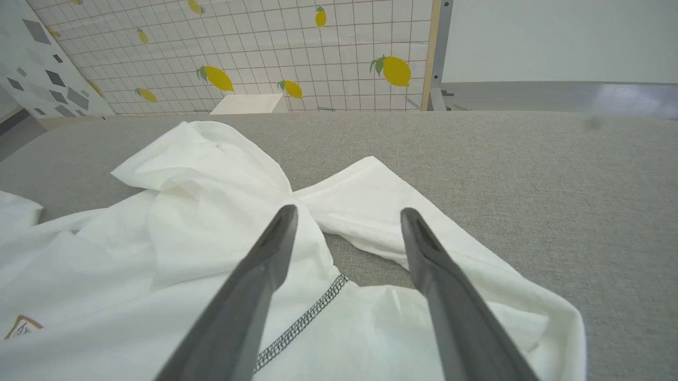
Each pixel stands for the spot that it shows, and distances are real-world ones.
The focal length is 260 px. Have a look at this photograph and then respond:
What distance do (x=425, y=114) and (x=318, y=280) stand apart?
9.91 inches

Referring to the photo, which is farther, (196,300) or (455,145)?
(455,145)

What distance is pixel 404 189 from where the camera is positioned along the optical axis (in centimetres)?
22.9

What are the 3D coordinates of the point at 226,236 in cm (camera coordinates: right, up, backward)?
(-8.2, -3.5, -19.0)

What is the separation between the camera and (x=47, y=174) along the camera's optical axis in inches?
12.76

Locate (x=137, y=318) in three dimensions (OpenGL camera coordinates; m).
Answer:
(-0.124, -0.080, -0.156)

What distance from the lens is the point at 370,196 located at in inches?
8.94

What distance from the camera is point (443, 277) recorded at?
0.252 ft

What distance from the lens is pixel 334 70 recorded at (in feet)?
2.635

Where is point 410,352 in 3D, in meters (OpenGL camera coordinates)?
(0.040, -0.091, -0.143)

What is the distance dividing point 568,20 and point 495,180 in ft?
2.999

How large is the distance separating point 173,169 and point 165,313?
0.372ft

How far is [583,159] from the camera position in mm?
240

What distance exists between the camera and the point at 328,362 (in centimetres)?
14.7

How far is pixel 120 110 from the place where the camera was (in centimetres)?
107.0

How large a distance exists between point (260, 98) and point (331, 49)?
296mm

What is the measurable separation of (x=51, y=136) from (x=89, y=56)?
0.735 m

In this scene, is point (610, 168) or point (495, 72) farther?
point (495, 72)

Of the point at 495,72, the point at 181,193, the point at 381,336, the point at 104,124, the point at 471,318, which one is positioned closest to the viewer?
the point at 471,318

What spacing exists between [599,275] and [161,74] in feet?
3.905

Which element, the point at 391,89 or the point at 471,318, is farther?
the point at 391,89

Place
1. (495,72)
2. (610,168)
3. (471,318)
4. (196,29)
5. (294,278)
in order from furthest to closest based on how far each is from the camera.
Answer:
1. (495,72)
2. (196,29)
3. (610,168)
4. (294,278)
5. (471,318)

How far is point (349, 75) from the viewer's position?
0.806 m
